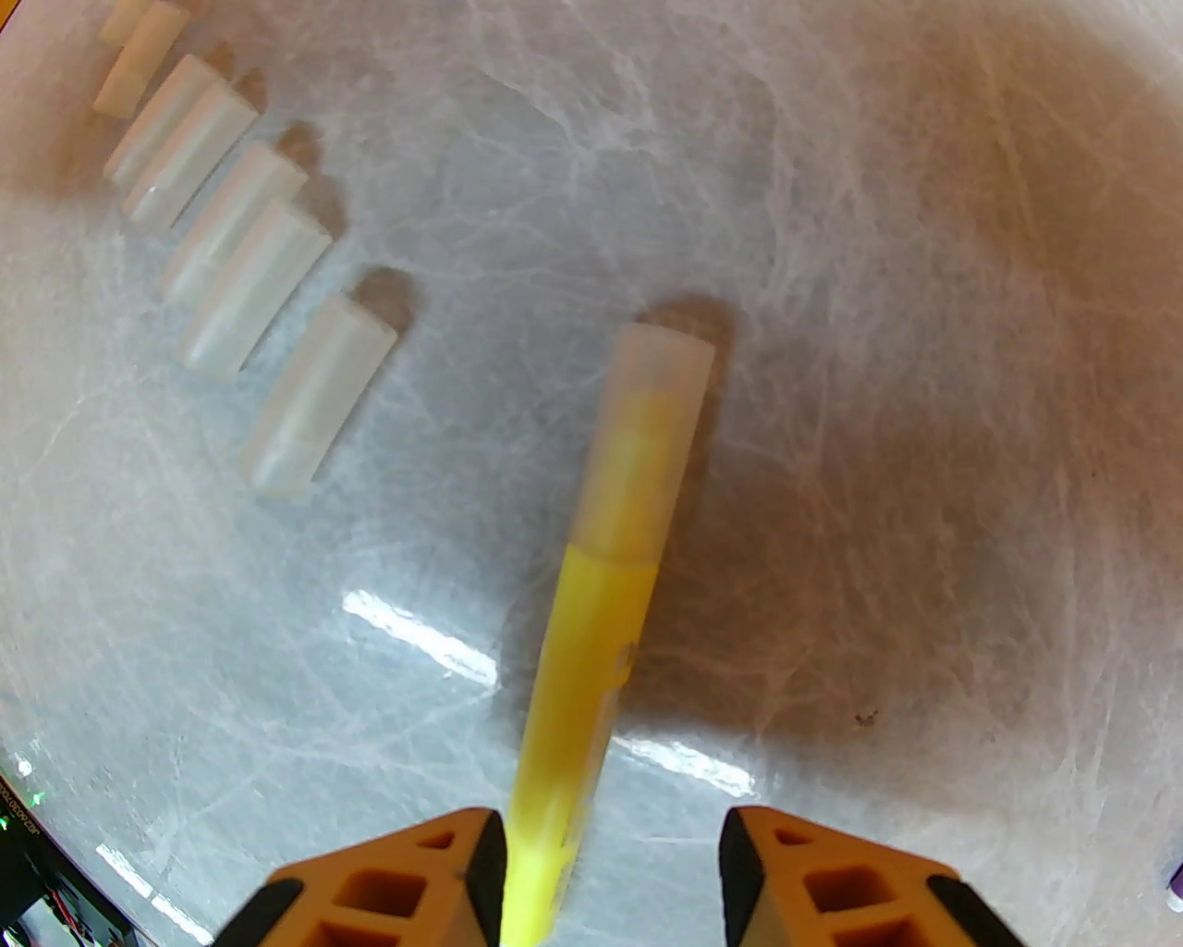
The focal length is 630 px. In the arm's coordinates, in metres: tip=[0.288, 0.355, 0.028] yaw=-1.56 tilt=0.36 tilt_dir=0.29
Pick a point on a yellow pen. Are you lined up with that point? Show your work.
Yellow pen: at (581, 664)
Where the gripper would land: (620, 749)
Gap right in the image ≈ -0.006 m
Gap up in the image ≈ 0.024 m
Image right, in the arm's axes = (cos(yaw), sin(yaw)) = (cos(-1.56), sin(-1.56)) = (0.011, -1.000)
Image up, in the arm's axes = (-sin(yaw), cos(yaw)) = (1.000, 0.011)
Move = gap right × image right + gap up × image up = -0.006 × (0.011, -1.000) + 0.024 × (1.000, 0.011) = (0.024, 0.006) m
Target = tip + move = (0.288, 0.355) + (0.024, 0.006) = (0.312, 0.361) m
Length of the move = √(0.024² + 0.006²) = 0.025 m
Lined up (within 0.02 m)? 0.025 ≥ 0.02, so no
